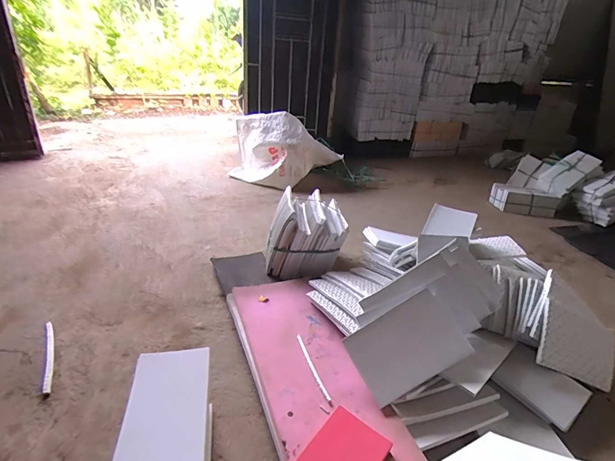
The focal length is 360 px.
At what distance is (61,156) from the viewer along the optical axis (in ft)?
7.87

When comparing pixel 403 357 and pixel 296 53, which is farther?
pixel 296 53

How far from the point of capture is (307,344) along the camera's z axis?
3.249ft

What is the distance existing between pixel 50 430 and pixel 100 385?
123mm

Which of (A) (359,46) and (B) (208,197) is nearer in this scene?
(B) (208,197)

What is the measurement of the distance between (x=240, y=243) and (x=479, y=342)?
992mm

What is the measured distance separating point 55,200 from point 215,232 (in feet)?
2.75

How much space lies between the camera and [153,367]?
0.69 metres

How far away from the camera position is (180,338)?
1.04 metres

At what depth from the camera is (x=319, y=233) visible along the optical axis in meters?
1.25

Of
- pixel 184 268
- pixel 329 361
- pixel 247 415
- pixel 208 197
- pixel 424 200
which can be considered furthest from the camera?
pixel 424 200

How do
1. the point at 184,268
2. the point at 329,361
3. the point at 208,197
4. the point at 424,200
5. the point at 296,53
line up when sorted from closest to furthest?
the point at 329,361, the point at 184,268, the point at 208,197, the point at 424,200, the point at 296,53

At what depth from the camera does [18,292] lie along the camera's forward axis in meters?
1.19

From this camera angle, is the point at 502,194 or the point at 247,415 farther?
the point at 502,194

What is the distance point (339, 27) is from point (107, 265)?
2114 millimetres

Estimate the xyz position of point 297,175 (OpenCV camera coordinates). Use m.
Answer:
(-0.060, -0.336, 2.228)

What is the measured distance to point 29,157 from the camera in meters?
2.28

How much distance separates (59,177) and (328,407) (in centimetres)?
200.3

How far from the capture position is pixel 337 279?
1.17 metres

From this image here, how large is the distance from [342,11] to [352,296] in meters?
2.13

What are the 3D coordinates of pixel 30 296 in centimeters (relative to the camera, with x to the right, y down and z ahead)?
(-89.8, 21.3, 116.9)

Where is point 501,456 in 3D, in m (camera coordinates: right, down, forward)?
(0.254, 0.296, 0.475)

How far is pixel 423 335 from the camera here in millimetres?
894
